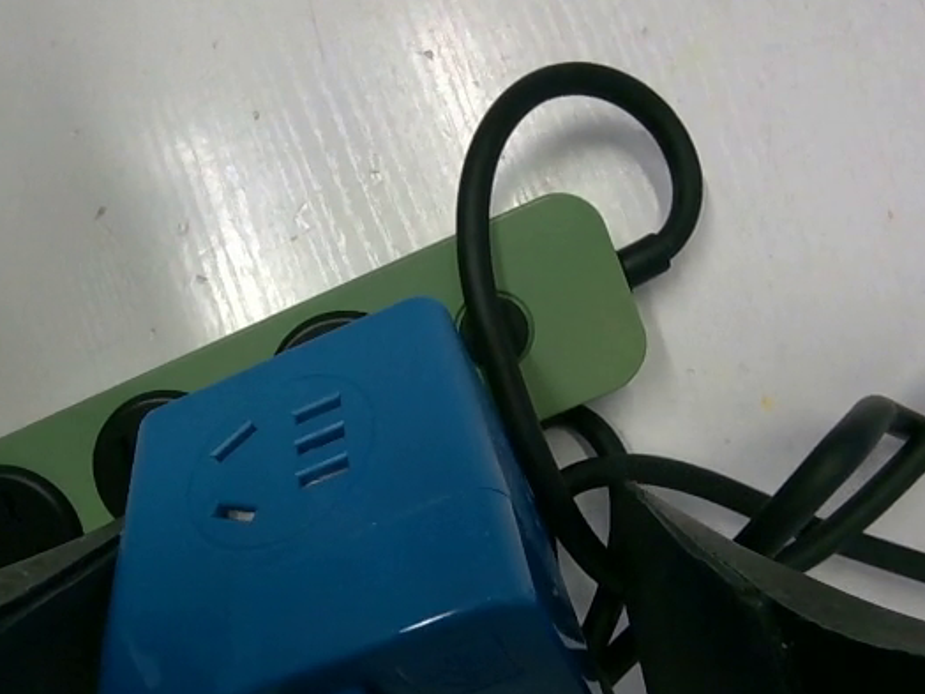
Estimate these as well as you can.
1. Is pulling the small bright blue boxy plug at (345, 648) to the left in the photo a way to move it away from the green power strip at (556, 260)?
yes
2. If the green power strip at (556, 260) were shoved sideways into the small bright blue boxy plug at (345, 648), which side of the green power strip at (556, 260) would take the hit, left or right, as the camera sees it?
left
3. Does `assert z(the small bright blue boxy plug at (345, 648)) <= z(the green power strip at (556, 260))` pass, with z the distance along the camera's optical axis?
yes
